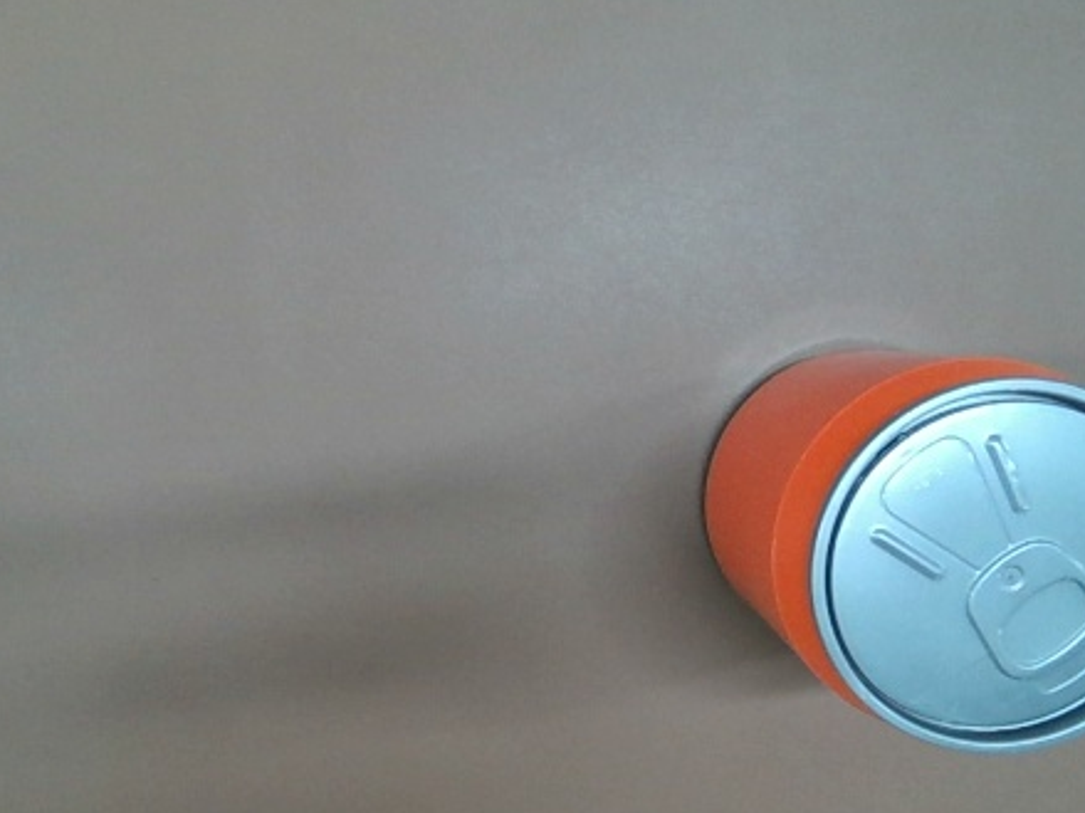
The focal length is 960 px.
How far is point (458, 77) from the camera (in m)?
0.565
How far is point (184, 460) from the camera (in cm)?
61.2
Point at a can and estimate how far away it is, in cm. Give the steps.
Location: (965, 537)
Edges: (866, 707), (1036, 367)
Apparent size = sqrt((1036 - 866)^2 + (707 - 367)^2) = 380 px
Real size ≈ 16.3 cm
Distance from the camera = focal length * real size / apparent size = 960 * 16.3 / 380 = 41.2 cm
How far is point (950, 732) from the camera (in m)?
0.426
